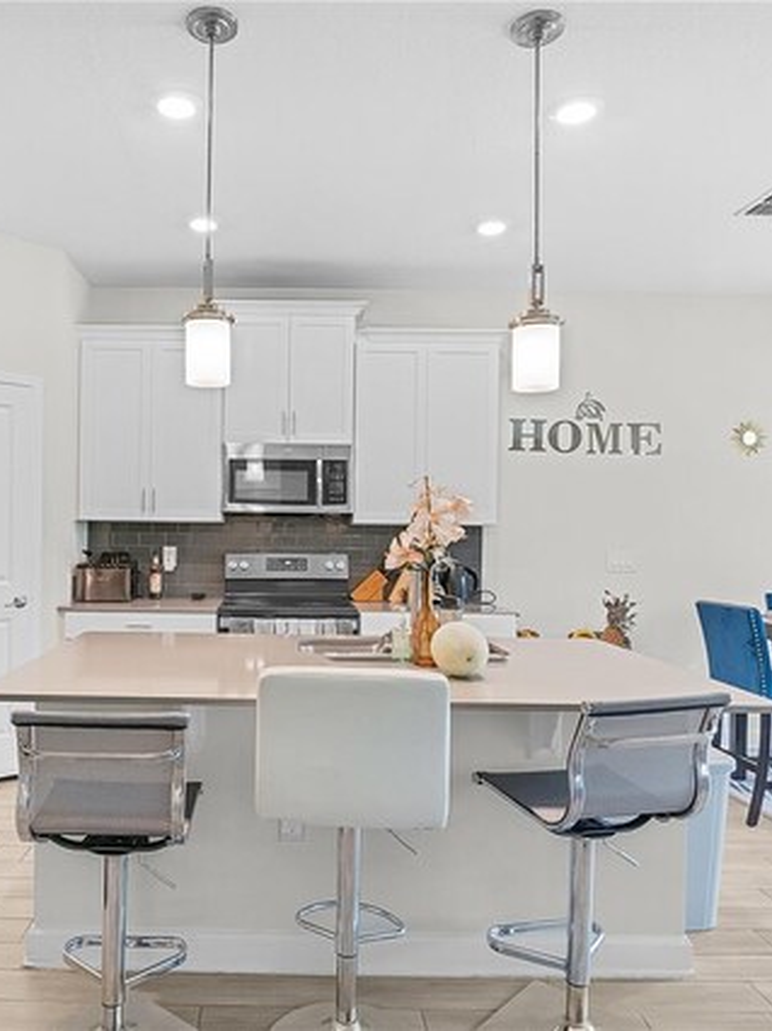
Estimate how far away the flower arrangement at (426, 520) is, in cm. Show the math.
Endpoints: (431, 480), (386, 570)
True size: about 28.5 cm
Apparent size = sqrt((431 - 386)^2 + (570 - 480)^2) = 101 px
Focal length: about 910 px
Distance from the camera = focal length * true size / apparent size = 910 * 28.5 / 101 = 256.8 cm
